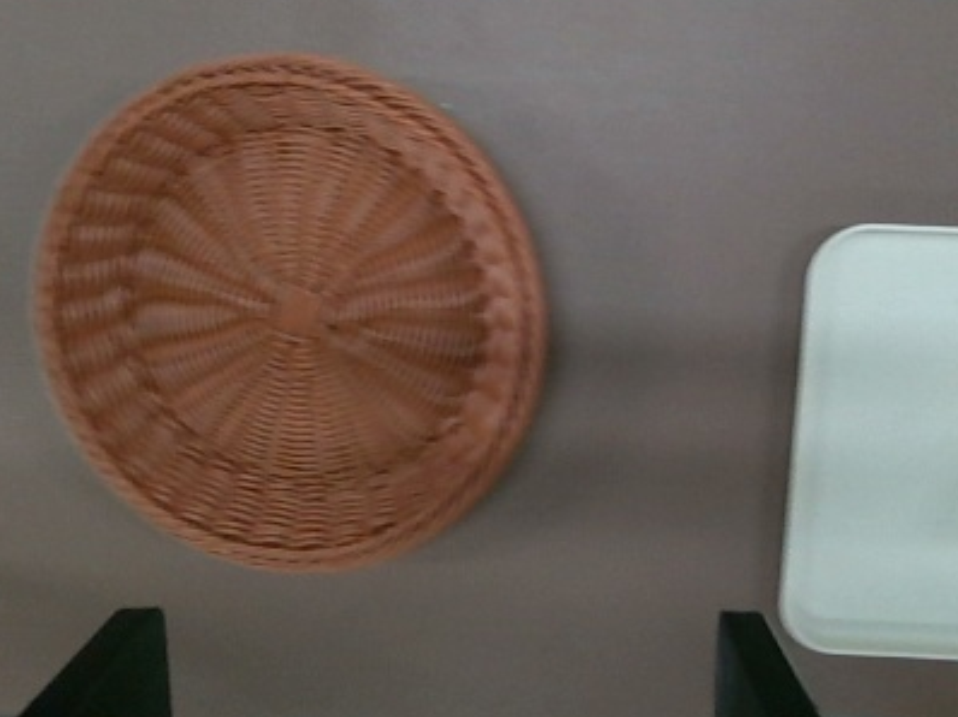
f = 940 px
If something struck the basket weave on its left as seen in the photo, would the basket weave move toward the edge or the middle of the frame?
the middle
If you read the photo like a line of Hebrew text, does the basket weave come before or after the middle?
after
